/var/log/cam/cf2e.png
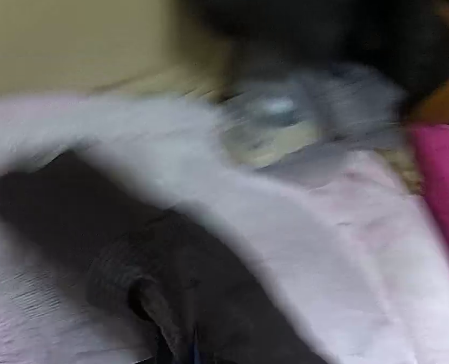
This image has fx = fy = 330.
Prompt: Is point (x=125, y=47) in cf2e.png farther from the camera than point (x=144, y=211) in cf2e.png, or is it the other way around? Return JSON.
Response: {"estimate": "point (x=125, y=47) in cf2e.png"}

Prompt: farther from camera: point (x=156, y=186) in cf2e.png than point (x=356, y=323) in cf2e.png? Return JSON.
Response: {"estimate": false}

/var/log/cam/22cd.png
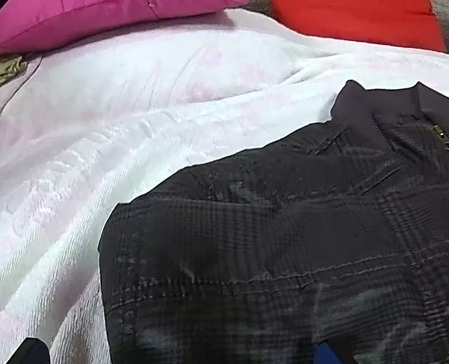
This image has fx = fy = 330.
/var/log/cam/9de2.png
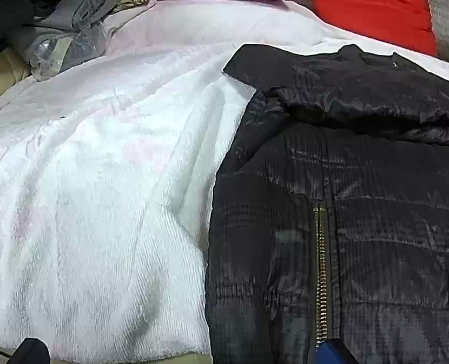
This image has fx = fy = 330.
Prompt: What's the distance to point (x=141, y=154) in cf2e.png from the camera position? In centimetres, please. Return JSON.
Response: {"estimate_cm": 24.4}

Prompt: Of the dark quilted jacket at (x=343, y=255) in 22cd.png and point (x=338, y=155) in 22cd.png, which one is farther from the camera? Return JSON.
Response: {"estimate": "point (x=338, y=155) in 22cd.png"}

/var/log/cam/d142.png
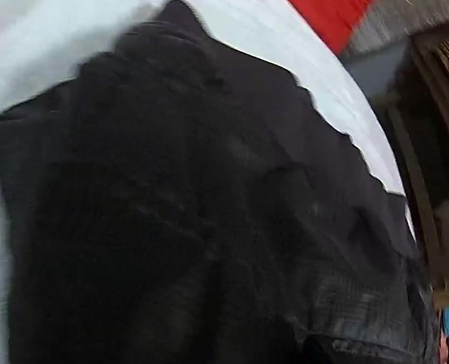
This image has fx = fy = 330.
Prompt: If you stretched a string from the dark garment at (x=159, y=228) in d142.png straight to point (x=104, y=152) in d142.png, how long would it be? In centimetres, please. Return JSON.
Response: {"estimate_cm": 3.0}

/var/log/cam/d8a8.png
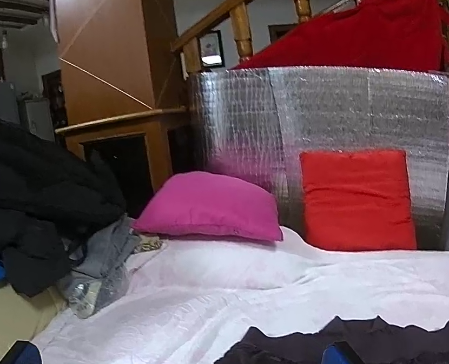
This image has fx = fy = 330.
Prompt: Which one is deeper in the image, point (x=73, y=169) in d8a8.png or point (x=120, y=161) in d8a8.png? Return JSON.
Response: {"estimate": "point (x=120, y=161) in d8a8.png"}

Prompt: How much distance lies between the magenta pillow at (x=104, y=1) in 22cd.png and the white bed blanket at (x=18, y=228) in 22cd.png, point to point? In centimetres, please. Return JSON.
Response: {"estimate_cm": 31.4}

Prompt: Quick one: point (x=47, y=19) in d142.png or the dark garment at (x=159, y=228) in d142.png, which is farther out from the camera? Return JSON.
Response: {"estimate": "point (x=47, y=19) in d142.png"}

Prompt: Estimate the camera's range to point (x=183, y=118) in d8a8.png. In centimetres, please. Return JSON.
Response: {"estimate_cm": 128.2}

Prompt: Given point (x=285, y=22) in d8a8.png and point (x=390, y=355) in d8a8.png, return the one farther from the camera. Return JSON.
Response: {"estimate": "point (x=285, y=22) in d8a8.png"}

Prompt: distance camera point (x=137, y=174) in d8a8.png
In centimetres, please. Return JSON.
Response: {"estimate_cm": 116.1}

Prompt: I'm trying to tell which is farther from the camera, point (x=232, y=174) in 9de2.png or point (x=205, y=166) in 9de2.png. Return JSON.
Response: {"estimate": "point (x=205, y=166) in 9de2.png"}

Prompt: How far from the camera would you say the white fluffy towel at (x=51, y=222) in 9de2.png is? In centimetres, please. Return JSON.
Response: {"estimate_cm": 24.0}

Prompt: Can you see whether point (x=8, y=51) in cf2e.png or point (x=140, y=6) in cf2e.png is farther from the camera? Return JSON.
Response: {"estimate": "point (x=140, y=6) in cf2e.png"}

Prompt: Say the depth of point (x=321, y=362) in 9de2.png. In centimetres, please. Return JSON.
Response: {"estimate_cm": 9.8}

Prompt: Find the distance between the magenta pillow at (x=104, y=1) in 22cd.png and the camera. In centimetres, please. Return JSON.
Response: {"estimate_cm": 37.7}

